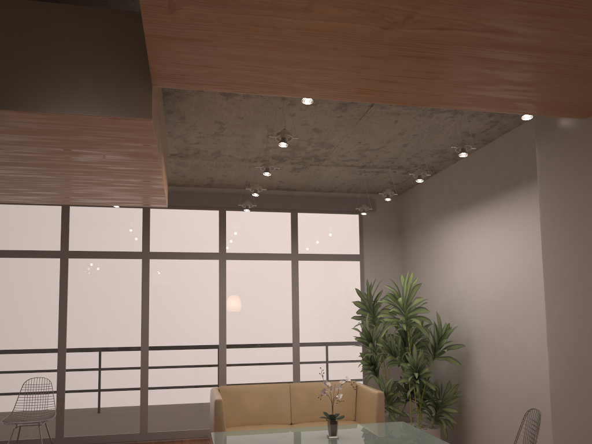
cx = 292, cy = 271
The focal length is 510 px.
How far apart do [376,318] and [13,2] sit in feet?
18.0

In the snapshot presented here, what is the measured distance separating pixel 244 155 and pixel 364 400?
120 inches

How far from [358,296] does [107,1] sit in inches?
207

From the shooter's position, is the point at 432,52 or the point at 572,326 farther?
the point at 572,326

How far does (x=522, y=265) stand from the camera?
4.85 m

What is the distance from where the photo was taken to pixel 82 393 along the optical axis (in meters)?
6.52

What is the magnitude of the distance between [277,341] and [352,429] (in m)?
2.56

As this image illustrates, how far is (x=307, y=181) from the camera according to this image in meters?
6.81

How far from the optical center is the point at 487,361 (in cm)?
540

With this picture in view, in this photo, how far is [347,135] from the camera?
5.11 m

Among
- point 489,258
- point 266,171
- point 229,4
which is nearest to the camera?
point 229,4

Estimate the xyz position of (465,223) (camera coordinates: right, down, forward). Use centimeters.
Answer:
(199, -55, 584)

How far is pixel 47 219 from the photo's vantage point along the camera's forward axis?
6.63 meters

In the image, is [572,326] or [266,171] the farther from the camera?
[266,171]

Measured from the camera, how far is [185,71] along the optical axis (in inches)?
97.9

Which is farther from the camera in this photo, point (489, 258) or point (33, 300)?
point (33, 300)

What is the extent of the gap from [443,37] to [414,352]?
4052 millimetres

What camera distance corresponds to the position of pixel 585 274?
10.3 ft

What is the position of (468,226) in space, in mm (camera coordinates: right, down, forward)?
(1997, -512, 5780)

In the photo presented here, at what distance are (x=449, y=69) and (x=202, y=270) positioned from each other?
4990mm

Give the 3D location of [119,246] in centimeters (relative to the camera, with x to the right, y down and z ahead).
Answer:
(-229, -33, 678)

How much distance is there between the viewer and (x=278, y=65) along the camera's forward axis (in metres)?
2.43

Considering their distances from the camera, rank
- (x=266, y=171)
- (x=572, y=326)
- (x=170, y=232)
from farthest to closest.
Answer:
(x=170, y=232), (x=266, y=171), (x=572, y=326)
